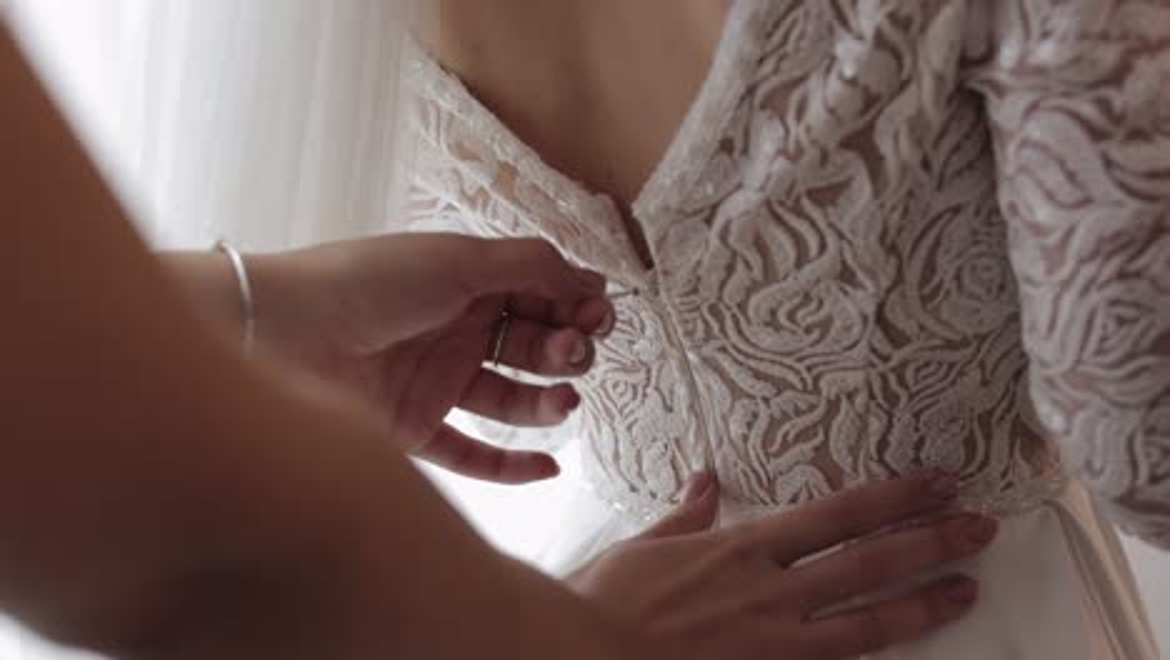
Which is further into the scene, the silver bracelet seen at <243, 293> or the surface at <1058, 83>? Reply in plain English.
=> Between the silver bracelet seen at <243, 293> and the surface at <1058, 83>, the object deeper in the scene is the silver bracelet seen at <243, 293>.
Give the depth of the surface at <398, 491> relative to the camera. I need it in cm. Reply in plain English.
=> Seen from the camera, the surface at <398, 491> lies at a depth of 59.4cm.
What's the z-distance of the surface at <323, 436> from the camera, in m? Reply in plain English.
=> The surface at <323, 436> is at a depth of 0.586m.
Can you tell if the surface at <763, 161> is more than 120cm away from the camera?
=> no
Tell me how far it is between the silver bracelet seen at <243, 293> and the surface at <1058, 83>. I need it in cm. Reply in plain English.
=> Measured point to point, the silver bracelet seen at <243, 293> and the surface at <1058, 83> are 32.8cm apart.
